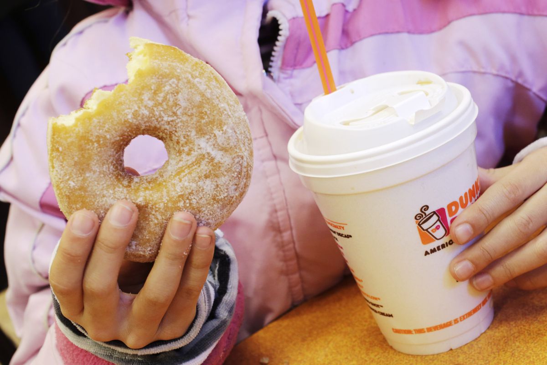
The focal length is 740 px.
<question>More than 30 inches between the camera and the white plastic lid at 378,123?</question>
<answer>No</answer>
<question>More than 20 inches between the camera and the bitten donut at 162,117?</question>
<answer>No</answer>
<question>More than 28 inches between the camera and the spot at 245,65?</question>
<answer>No</answer>
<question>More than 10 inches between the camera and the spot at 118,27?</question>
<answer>Yes</answer>
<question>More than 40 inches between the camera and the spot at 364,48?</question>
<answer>No</answer>
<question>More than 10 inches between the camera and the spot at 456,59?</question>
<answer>Yes</answer>
